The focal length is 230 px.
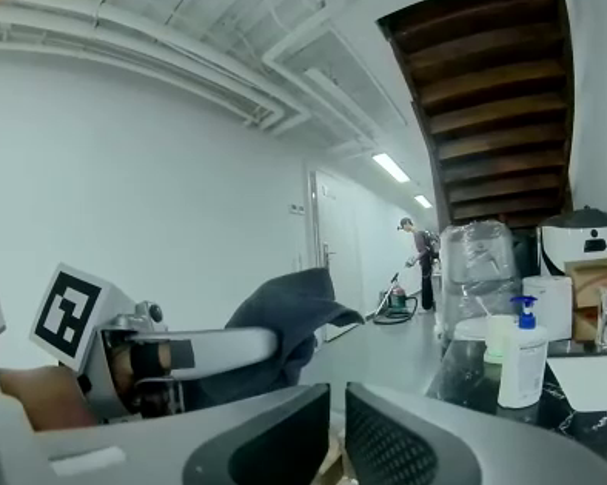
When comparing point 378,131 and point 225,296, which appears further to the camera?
point 378,131

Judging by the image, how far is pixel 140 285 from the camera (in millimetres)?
1359

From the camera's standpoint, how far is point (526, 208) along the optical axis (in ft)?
5.924

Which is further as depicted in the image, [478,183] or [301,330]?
[478,183]

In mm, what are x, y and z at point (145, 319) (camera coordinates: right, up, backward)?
(-139, -63, -180)

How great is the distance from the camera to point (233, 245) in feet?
6.159

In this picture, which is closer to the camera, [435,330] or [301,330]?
[301,330]

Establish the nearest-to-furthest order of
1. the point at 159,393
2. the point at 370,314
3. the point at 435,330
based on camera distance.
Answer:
1. the point at 159,393
2. the point at 435,330
3. the point at 370,314

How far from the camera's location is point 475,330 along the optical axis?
1.012 meters

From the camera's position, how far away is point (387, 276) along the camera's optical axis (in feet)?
12.393

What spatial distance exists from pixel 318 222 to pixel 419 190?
297.9 cm

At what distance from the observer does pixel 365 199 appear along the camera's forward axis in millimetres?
3534

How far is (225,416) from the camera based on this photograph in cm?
6.7

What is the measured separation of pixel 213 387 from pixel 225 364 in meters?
0.038

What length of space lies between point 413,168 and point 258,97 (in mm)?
2847

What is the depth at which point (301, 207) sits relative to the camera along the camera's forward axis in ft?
8.190

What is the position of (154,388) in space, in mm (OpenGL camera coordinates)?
(-112, -102, -139)

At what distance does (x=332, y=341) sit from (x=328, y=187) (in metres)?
1.844

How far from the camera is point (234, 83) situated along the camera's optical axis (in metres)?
1.702

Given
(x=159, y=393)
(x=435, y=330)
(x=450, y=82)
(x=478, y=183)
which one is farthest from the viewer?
(x=435, y=330)

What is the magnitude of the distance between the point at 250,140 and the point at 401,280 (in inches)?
139.21

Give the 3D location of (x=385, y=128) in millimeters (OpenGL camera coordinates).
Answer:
(942, 1383, -2561)

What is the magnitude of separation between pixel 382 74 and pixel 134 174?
198.9cm
